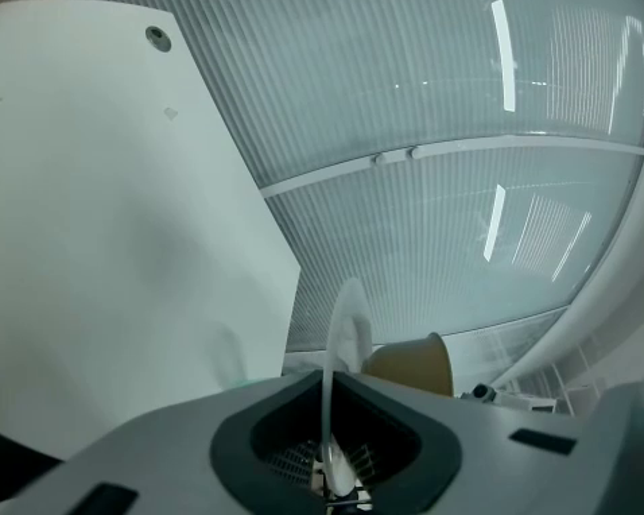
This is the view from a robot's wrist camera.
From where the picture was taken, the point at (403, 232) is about 693 mm away.
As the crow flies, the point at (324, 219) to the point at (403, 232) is 285 mm.
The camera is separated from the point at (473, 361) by 1368 mm.
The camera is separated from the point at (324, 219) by 685 mm.
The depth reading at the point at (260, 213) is 526 mm.
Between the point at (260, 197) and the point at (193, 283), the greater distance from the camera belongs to the point at (260, 197).
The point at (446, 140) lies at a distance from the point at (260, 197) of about 530 mm.
